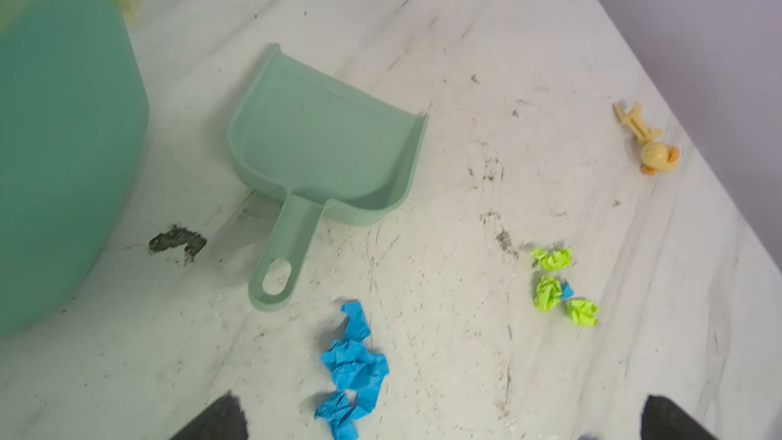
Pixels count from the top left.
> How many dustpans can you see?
Just one
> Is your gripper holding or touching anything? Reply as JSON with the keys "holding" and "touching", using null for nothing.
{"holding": null, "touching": null}
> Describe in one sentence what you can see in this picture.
A mint green dustpan lies on a pale, marble-look surface with dark smudges, surrounded by crumpled blue and lime green scraps, a small yellow and orange toy, and part of a large green object at the left edge.
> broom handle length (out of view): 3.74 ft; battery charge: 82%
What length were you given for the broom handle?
3.74 ft
> Distance the end effector must still advance to draw level with the mint dustpan at (320, 139)?
261 millimetres
